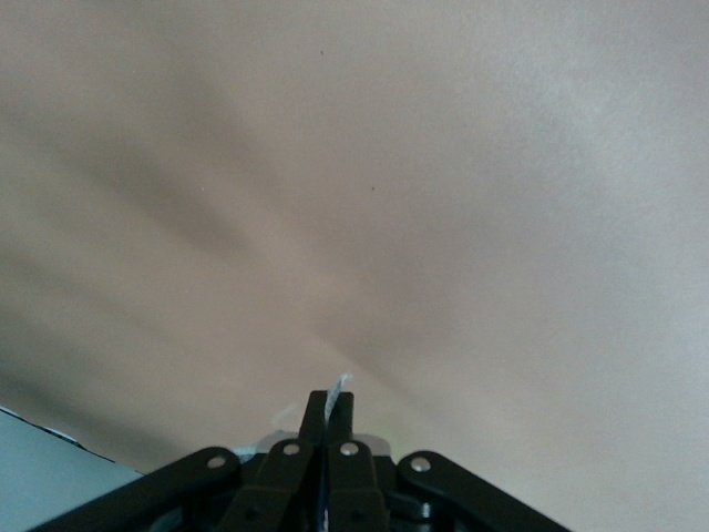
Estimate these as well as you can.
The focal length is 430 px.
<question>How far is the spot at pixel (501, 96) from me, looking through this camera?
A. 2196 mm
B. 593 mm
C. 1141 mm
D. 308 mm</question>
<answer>D</answer>
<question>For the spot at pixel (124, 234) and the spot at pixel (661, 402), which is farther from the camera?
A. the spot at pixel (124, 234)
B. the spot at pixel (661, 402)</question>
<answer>B</answer>
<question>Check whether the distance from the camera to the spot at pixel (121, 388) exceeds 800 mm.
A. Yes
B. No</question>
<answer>B</answer>
